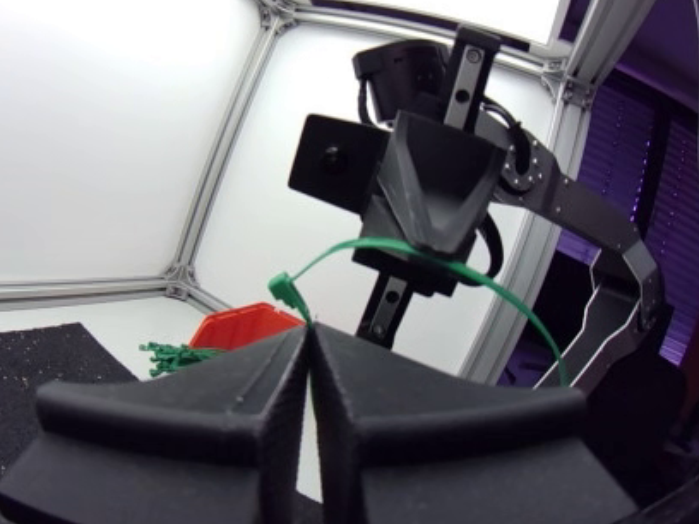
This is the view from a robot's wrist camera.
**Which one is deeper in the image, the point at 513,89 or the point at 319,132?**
the point at 513,89

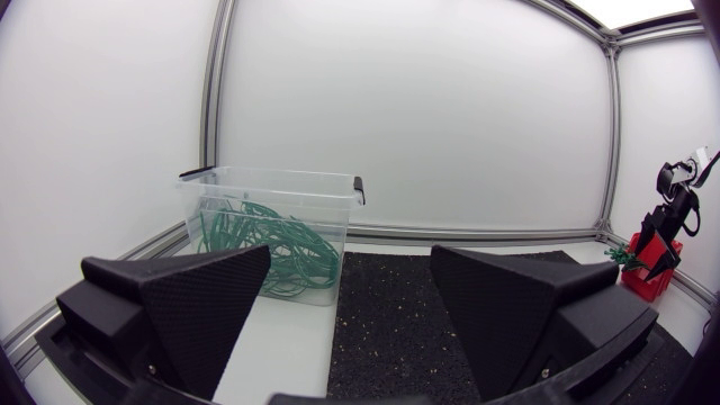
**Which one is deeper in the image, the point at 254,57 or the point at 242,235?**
the point at 254,57

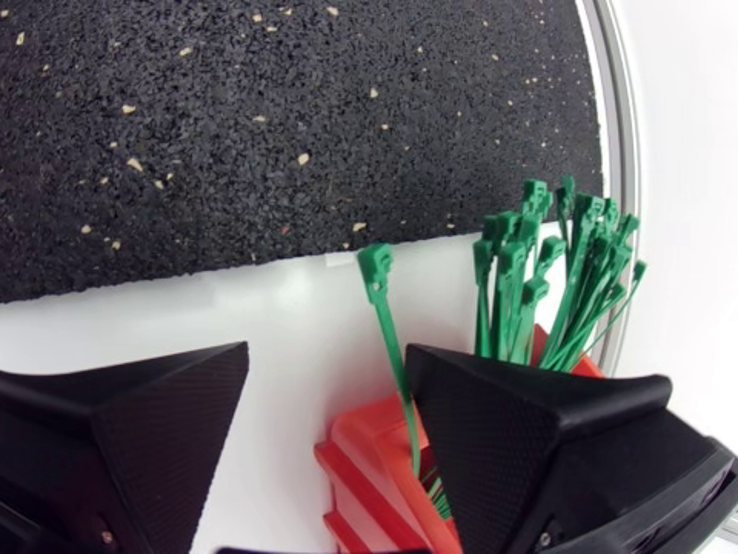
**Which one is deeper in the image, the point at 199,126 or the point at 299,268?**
the point at 299,268

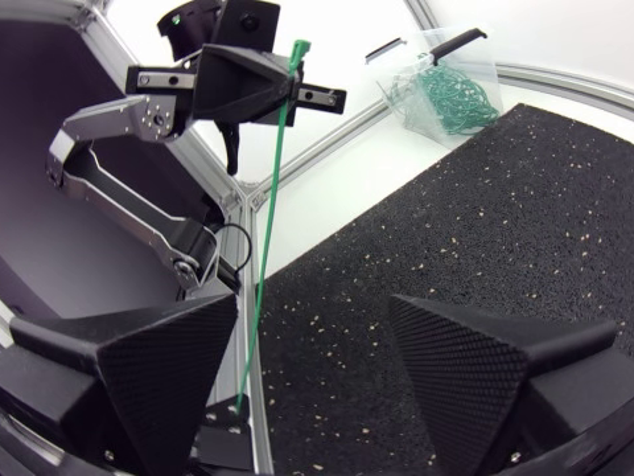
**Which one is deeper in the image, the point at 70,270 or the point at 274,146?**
the point at 70,270

